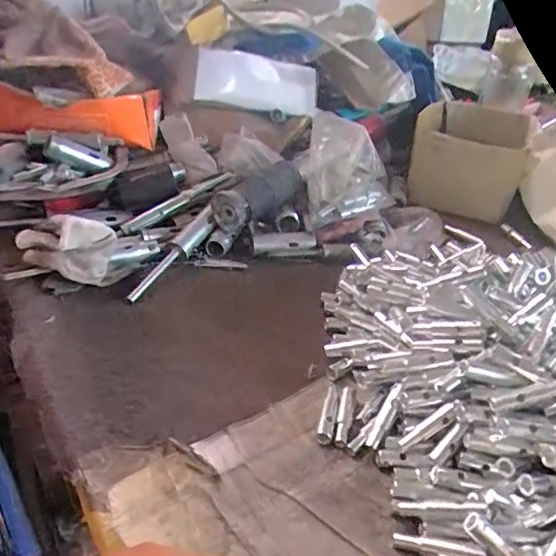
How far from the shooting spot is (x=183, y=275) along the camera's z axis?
0.527 meters

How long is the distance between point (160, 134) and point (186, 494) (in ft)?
1.615

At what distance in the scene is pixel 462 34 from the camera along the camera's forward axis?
3.430ft

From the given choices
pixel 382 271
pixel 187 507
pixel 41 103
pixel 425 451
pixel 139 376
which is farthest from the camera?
pixel 41 103

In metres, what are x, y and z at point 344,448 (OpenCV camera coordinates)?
(0.046, 0.118, 0.369)

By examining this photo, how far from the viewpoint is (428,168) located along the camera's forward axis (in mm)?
679

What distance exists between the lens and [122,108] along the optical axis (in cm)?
61.6

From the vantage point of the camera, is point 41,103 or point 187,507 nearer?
point 187,507

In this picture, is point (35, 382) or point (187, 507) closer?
point (187, 507)

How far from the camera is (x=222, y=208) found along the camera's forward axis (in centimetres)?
55.7

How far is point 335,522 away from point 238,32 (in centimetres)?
60.7

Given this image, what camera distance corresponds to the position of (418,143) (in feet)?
2.213

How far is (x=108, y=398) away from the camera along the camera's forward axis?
38.0 cm

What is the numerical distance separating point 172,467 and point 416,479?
0.518 feet

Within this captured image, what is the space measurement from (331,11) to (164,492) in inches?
25.52

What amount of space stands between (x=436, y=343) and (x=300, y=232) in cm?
22.7

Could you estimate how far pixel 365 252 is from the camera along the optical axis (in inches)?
22.66

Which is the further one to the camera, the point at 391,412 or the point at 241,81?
the point at 241,81

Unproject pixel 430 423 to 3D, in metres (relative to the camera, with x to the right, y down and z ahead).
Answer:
(0.104, 0.099, 0.364)

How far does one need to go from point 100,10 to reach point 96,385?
58.2 centimetres

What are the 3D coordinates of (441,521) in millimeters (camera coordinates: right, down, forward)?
(98, 145, 319)

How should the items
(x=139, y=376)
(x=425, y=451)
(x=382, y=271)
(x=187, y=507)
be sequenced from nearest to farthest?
(x=187, y=507) < (x=425, y=451) < (x=139, y=376) < (x=382, y=271)

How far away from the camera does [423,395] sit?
1.228ft
